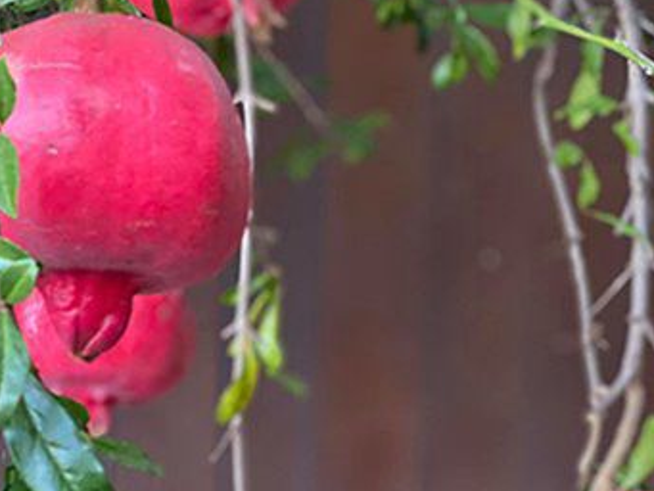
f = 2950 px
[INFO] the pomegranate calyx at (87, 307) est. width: 0.028 m
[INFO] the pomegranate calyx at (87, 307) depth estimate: 0.825 m
